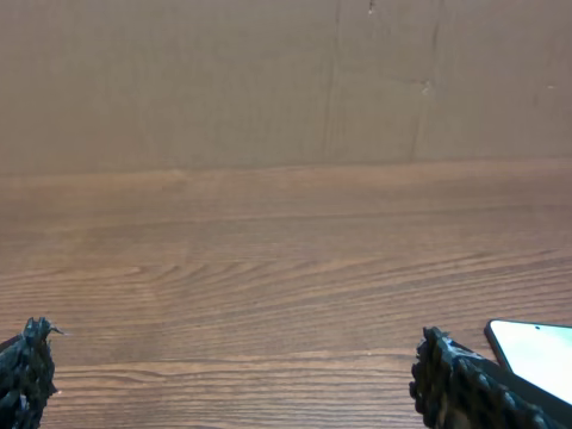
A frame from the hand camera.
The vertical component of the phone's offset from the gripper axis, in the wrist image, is 14.8 cm down.
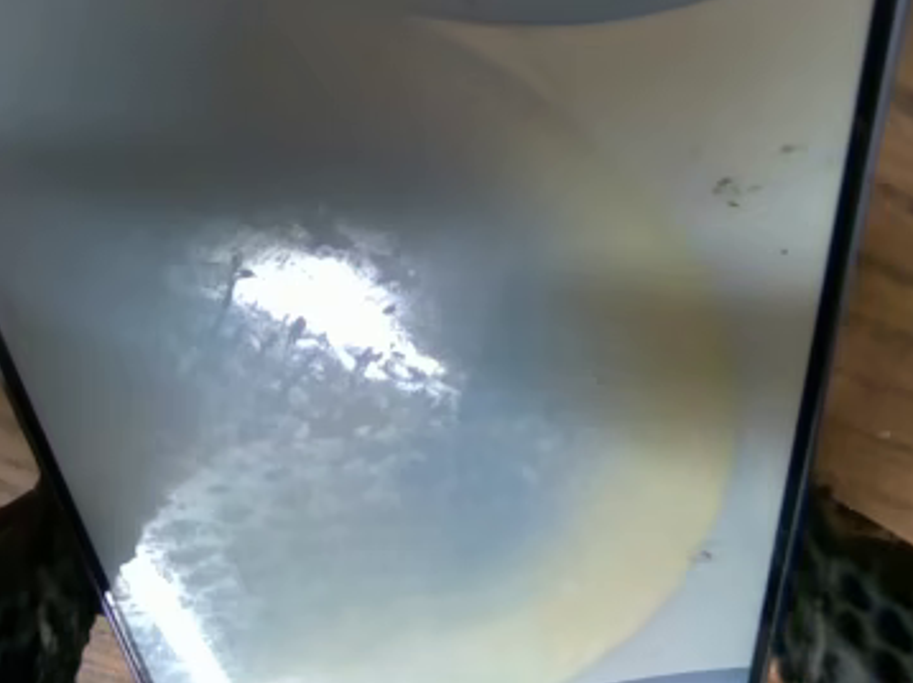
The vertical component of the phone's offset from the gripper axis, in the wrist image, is 5.5 cm up.
